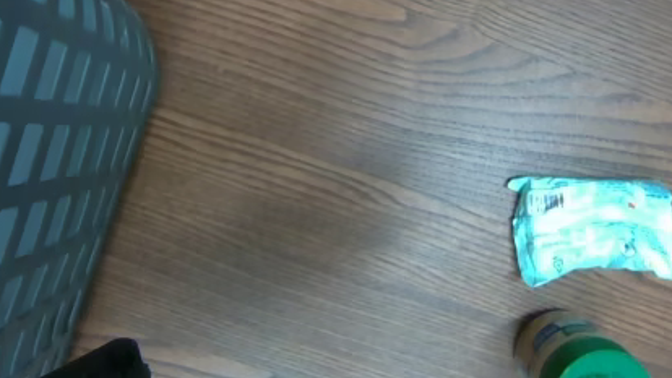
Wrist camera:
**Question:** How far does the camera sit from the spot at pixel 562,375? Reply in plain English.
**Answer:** 12.0 inches.

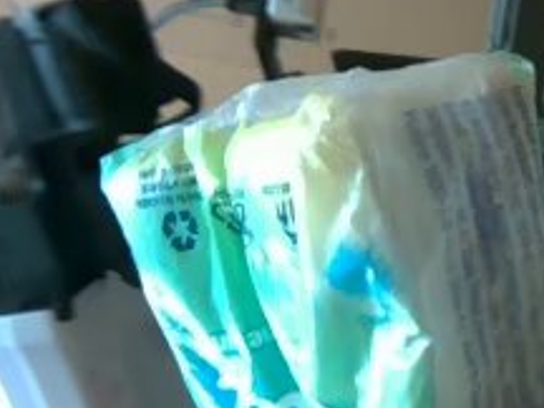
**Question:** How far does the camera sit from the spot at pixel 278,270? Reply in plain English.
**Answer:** 3.3 inches.

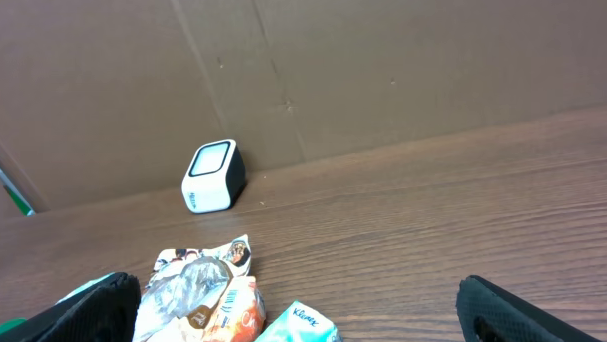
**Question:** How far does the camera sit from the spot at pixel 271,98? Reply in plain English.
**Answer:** 24.1 inches.

